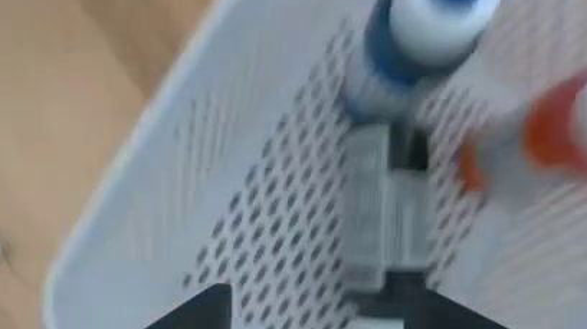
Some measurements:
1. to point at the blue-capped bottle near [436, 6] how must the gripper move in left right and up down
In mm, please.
31 millimeters right, then 66 millimeters up
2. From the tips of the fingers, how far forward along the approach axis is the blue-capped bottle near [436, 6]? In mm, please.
43 millimeters
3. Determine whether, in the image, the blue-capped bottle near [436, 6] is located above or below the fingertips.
above
